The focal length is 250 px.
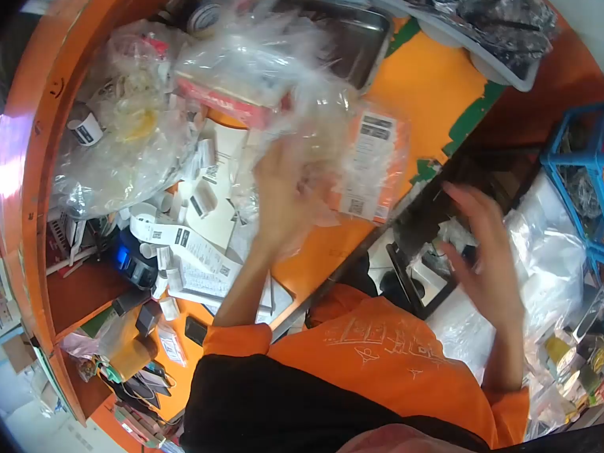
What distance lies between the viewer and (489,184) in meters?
0.748

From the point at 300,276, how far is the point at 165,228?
0.319 m

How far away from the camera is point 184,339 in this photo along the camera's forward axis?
0.591 meters

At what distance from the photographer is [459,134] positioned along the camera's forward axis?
0.363m

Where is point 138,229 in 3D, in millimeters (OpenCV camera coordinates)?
(-360, 5, 447)

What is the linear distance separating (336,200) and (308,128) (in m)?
0.119

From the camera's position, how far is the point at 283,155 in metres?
0.288

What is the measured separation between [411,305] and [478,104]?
0.519 metres

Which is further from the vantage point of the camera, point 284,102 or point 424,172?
point 424,172

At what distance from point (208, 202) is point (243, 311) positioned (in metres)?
0.249

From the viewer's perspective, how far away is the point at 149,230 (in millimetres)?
457

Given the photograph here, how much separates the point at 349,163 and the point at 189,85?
0.281m

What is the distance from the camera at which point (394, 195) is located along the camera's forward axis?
35.5cm

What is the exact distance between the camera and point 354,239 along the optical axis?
0.449 meters

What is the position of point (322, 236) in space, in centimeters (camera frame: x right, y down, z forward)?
(3.9, 1.8, 45.7)

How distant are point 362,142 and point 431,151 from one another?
0.472 feet

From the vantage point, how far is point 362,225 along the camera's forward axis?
44.2 centimetres

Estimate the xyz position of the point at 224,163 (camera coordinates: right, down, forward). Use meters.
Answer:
(-0.158, -0.127, 0.467)

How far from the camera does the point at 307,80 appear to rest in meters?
0.272
